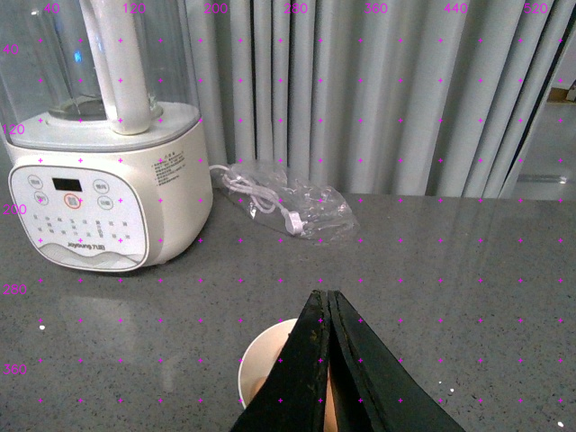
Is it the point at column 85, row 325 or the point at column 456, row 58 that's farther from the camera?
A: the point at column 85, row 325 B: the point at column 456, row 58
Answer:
B: the point at column 456, row 58
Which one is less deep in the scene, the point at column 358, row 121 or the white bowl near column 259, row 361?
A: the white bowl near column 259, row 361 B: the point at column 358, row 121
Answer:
A: the white bowl near column 259, row 361
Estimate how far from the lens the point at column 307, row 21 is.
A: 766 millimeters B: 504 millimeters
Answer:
B: 504 millimeters
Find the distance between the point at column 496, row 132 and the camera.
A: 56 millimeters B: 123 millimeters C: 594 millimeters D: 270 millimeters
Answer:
C: 594 millimeters
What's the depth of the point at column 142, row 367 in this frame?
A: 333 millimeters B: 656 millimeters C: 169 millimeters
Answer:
A: 333 millimeters
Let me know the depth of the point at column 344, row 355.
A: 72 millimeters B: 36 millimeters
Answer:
A: 72 millimeters
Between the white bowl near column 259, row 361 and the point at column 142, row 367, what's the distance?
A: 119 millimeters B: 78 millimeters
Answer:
A: 119 millimeters
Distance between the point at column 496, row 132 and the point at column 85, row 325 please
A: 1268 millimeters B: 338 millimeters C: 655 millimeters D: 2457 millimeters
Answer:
C: 655 millimeters
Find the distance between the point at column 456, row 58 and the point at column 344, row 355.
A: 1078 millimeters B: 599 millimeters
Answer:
B: 599 millimeters
